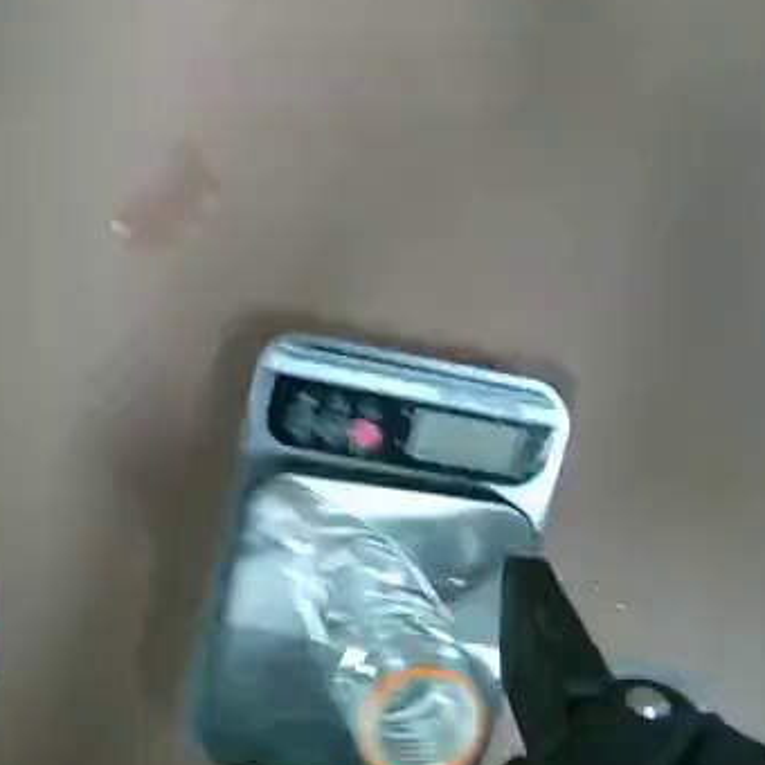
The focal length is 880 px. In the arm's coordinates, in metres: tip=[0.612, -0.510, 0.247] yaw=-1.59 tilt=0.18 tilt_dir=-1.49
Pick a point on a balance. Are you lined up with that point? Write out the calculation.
Balance: pixel (399, 471)
Where the gripper would land: (190, 339)
Error right in the image ≈ 0.092 m
Error up in the image ≈ -0.060 m
Image right, in the arm's axes = (cos(yaw), sin(yaw)) = (cos(-1.59), sin(-1.59)) = (-0.019, -1.000)
Image up, in the arm's axes = (-sin(yaw), cos(yaw)) = (1.000, -0.019)
Move = error right × image right + error up × image up = 0.092 × (-0.019, -1.000) + (-0.060) × (1.000, -0.019) = (-0.062, -0.091) m
Goal = tip + move = (0.612, -0.510) + (-0.062, -0.091) = (0.550, -0.601) m
Distance to move = √((-0.062)² + (-0.091)²) = 0.110 m
Lined up (within 0.02 m)? 0.110 ≥ 0.02, so no
